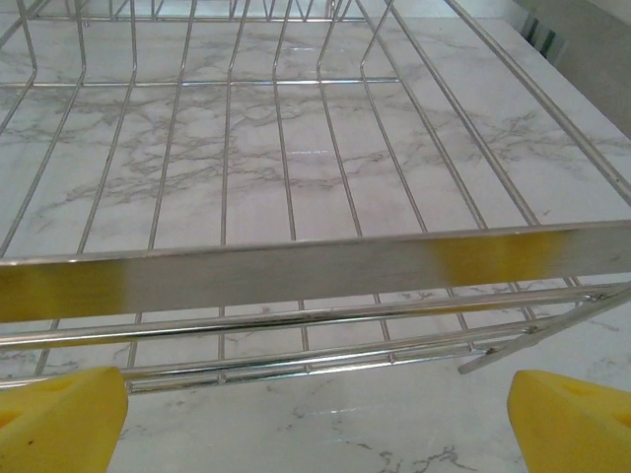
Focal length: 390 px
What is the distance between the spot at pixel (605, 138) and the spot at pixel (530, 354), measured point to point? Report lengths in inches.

Approximately 8.1 inches

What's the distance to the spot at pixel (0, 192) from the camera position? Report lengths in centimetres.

Approximately 21.6 centimetres

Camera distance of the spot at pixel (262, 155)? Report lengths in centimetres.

Approximately 24.9 centimetres

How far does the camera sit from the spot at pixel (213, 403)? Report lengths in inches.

Approximately 5.9 inches

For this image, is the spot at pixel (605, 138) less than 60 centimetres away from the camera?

Yes

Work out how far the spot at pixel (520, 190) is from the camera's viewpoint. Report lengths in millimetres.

Approximately 238 millimetres

